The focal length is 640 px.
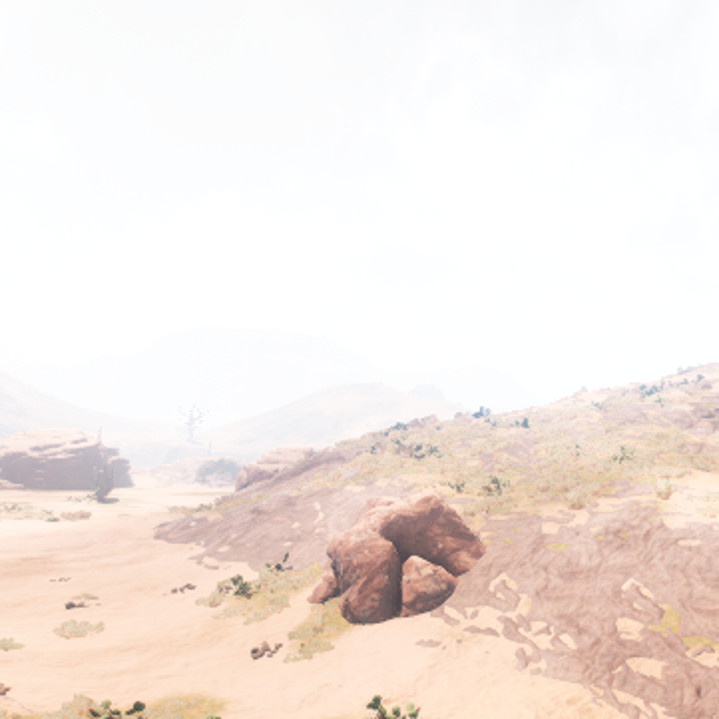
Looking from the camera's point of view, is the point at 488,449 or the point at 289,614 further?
the point at 488,449

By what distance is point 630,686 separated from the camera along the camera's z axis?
9.40 m

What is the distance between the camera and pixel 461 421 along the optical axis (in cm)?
2998

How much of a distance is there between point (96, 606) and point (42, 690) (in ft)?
22.6

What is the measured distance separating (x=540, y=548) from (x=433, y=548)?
2610mm

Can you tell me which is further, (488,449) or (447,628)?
(488,449)

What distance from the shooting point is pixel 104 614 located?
16336 mm

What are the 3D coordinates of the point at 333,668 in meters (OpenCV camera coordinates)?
(-0.50, 6.06, 11.83)

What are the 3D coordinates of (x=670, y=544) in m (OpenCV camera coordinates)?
(6.69, 3.99, 12.46)

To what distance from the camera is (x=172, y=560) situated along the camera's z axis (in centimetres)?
2269

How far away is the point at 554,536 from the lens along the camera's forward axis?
14.6m

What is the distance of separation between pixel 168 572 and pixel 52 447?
145 feet

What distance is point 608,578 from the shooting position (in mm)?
12280

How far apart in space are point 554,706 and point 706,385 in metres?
19.3

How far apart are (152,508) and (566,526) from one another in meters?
35.5

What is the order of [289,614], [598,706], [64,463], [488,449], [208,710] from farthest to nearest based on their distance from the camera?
[64,463]
[488,449]
[289,614]
[208,710]
[598,706]

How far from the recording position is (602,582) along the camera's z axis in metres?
12.2

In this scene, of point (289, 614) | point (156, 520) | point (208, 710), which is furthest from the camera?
point (156, 520)

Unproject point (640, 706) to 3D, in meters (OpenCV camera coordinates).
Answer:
(4.47, 5.54, 8.92)

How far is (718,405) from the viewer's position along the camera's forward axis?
2335 cm

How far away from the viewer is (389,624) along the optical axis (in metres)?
13.4

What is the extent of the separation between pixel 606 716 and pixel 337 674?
506 cm

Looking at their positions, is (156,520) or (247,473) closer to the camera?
(156,520)
